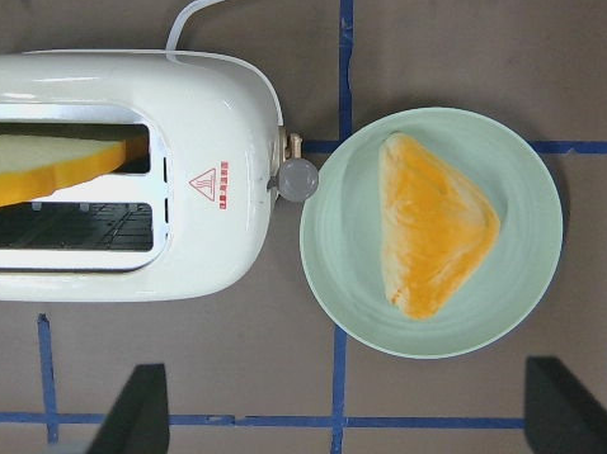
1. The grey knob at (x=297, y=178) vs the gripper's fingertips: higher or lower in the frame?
higher
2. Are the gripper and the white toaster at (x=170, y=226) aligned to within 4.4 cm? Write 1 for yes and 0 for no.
0
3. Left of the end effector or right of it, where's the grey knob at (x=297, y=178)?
left
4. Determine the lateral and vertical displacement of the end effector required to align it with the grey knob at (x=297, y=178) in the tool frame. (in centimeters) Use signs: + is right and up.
(-1.3, 3.0)
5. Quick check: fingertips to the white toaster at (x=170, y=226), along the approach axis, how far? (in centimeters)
14.5
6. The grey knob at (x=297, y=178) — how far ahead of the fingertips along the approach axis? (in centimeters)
16.5
